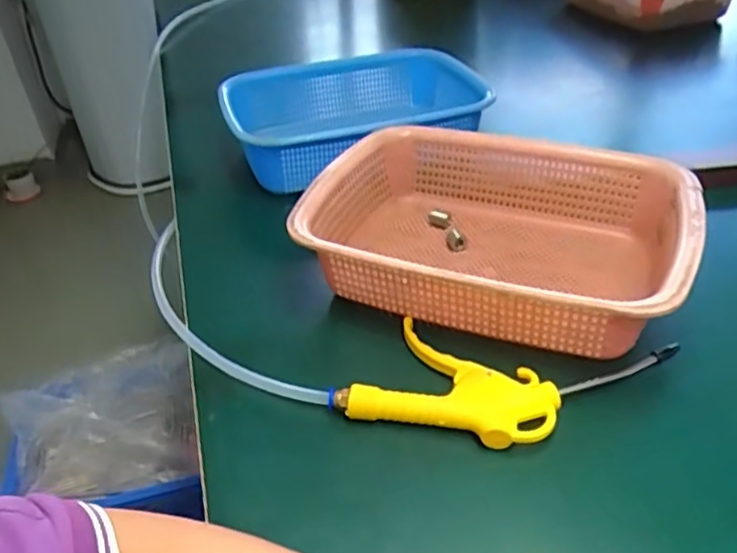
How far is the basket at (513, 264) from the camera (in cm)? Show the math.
Edges: (295, 202), (696, 278)
Physical size: about 33.3 cm
Size in pixels = sqrt((696 - 295)^2 + (278 - 202)^2) = 408 px
Focal length: about 630 px
Distance = focal length * physical size / size in pixels = 630 * 33.3 / 408 = 51.4 cm
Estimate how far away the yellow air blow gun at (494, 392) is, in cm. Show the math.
Edges: (331, 405), (678, 347)
Physical size: about 24.0 cm
Size in pixels = sqrt((678 - 331)^2 + (405 - 347)^2) = 352 px
Distance = focal length * physical size / size in pixels = 630 * 24.0 / 352 = 43.0 cm
